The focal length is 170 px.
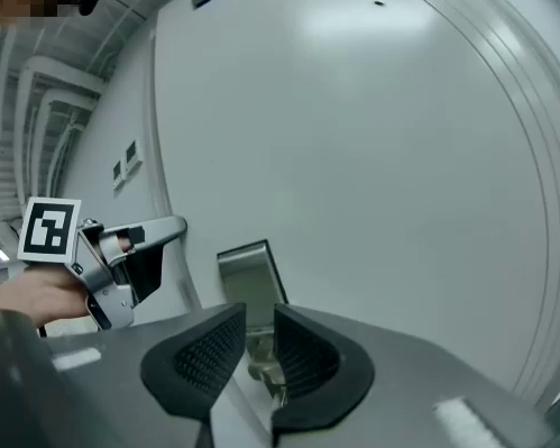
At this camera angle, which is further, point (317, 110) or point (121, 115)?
point (121, 115)

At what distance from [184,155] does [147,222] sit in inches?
4.54

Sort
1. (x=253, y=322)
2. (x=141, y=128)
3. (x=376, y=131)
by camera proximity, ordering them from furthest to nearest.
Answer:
1. (x=141, y=128)
2. (x=253, y=322)
3. (x=376, y=131)

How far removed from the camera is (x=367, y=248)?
0.556ft

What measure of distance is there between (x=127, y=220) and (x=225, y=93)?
1.524ft

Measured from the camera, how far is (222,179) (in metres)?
0.204

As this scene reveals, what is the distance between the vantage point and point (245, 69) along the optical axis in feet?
0.620

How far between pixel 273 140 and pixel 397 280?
20.9 cm

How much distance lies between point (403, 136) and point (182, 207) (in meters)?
0.295

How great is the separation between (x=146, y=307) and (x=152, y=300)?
5.3cm

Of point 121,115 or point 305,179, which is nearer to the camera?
point 305,179

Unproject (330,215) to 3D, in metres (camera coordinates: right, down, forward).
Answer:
(0.054, -0.009, 0.177)

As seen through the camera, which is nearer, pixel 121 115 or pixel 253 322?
pixel 253 322

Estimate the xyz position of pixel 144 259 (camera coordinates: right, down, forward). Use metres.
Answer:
(-0.164, 0.045, 0.166)

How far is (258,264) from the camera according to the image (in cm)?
18.7

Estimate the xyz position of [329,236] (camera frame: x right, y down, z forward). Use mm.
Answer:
(53, 13, 178)

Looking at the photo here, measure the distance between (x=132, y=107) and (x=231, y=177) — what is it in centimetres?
56.0

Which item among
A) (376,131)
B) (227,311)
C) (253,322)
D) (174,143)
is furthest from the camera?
(174,143)

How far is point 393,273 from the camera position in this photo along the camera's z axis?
0.163 meters

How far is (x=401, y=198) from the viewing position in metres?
0.159

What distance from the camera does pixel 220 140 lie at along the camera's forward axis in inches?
7.97

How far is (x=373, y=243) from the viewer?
168 millimetres

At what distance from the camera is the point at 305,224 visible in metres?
0.183
